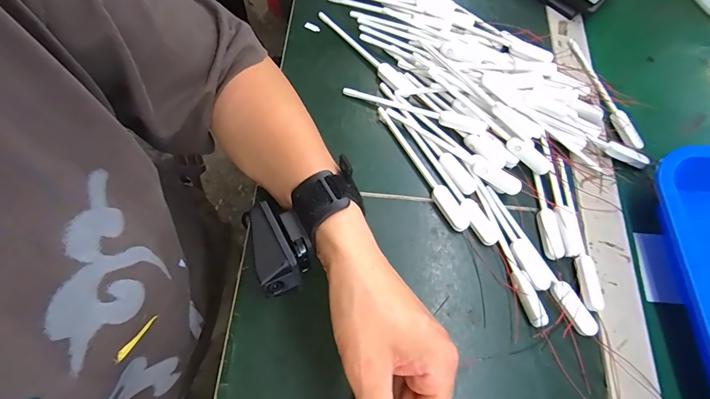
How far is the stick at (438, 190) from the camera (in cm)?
35.1
